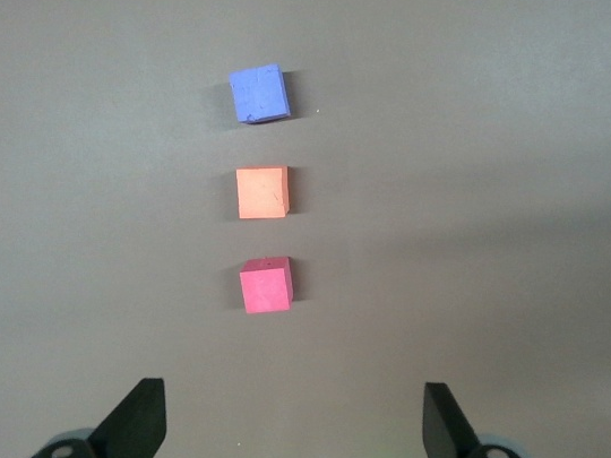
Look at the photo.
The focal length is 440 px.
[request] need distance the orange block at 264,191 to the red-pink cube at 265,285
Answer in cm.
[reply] 12.6 centimeters
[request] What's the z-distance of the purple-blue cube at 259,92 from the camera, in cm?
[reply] 53.2 centimeters
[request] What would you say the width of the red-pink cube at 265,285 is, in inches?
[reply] 2.7 inches
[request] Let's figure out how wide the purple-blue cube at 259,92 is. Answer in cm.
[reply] 6.5 centimeters
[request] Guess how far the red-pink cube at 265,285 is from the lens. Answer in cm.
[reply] 58.8 centimeters
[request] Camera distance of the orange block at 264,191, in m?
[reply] 0.557 meters
